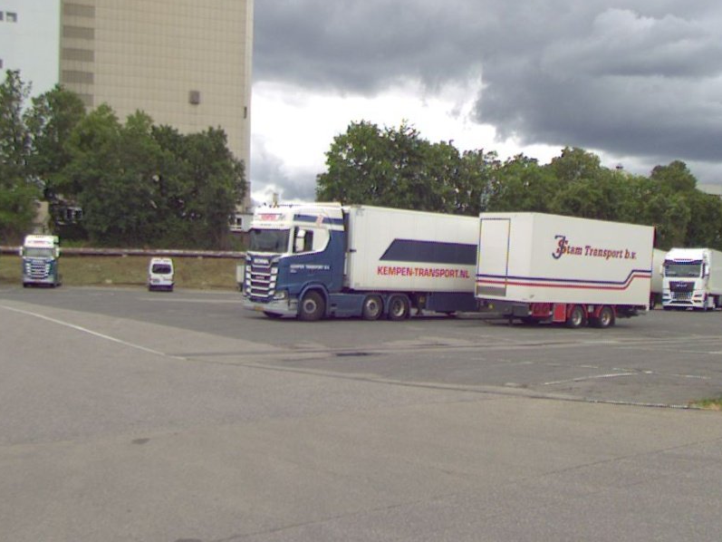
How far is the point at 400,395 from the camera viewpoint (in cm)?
1054

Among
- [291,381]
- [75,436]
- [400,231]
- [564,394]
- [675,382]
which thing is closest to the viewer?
[75,436]

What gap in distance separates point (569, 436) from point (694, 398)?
3.71 metres

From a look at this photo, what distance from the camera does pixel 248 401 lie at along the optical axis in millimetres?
9854

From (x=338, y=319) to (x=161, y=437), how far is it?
21515mm

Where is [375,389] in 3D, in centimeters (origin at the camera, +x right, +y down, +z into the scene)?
(18, 143, 1126)

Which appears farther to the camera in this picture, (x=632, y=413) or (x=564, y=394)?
(x=564, y=394)

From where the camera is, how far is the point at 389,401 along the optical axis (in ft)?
32.8

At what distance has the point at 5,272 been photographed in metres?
76.3

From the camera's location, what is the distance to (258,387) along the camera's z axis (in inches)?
447

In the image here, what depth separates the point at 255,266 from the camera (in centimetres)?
3060

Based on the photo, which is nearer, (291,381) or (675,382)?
(291,381)

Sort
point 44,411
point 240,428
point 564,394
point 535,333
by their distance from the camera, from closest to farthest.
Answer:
point 240,428, point 44,411, point 564,394, point 535,333

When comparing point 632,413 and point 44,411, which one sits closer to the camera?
point 44,411

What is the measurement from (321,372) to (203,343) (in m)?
7.08

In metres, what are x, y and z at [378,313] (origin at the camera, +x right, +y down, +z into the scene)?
(0.61, 1.46, 32.43)

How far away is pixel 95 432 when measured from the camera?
7.80 meters

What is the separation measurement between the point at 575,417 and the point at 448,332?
55.8 ft

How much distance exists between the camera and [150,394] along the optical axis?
1040 cm

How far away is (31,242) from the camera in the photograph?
70107 mm

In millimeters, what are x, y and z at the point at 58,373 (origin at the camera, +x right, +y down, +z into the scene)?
(-4344, 1423, 12735)

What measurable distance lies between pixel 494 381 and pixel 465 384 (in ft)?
2.43

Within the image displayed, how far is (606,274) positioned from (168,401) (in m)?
27.4
